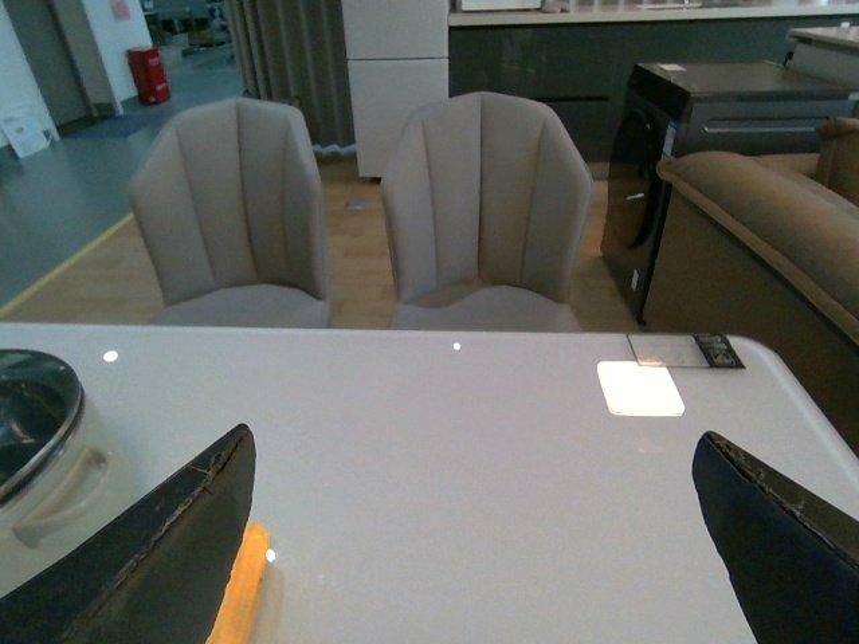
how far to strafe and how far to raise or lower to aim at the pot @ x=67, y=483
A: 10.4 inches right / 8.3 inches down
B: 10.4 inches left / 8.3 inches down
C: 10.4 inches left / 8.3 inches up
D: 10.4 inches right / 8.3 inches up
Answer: B
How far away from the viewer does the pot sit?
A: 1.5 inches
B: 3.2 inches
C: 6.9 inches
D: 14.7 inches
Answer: D
